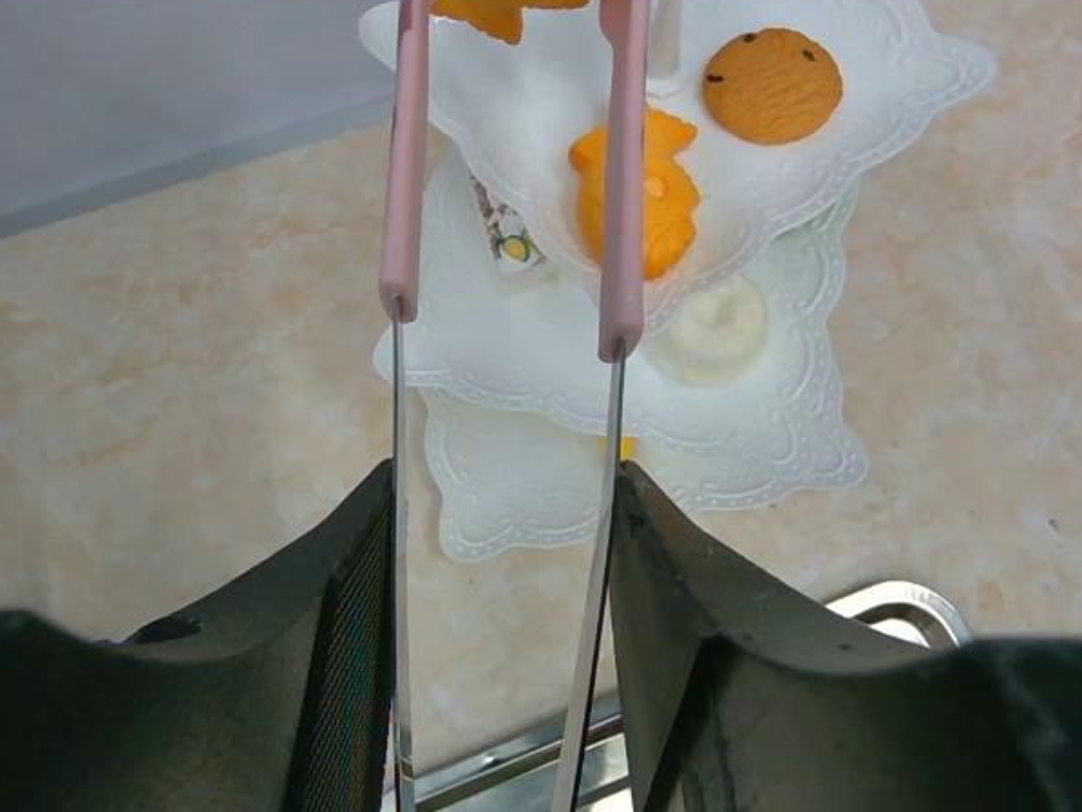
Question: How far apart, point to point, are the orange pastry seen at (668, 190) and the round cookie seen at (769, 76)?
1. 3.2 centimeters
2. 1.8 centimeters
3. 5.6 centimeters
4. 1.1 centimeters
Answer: 3

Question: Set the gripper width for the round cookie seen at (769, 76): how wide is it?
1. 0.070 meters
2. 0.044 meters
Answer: 2

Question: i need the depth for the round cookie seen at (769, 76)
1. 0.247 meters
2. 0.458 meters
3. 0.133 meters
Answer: 1

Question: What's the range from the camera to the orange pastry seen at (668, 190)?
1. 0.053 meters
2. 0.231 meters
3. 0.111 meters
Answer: 2

